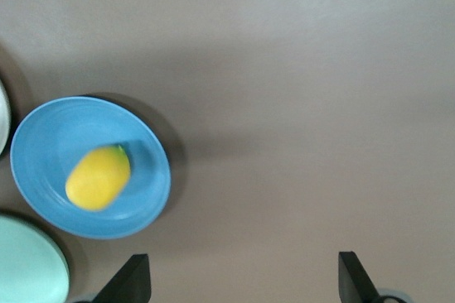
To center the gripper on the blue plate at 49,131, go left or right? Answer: Left
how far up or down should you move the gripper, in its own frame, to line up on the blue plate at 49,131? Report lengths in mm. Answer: Up: 43 mm
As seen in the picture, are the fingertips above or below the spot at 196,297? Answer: Above
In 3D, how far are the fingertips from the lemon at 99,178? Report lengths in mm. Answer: 288 mm
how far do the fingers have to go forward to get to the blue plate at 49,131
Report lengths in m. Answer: 0.255 m
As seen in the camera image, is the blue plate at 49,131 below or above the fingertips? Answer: Above
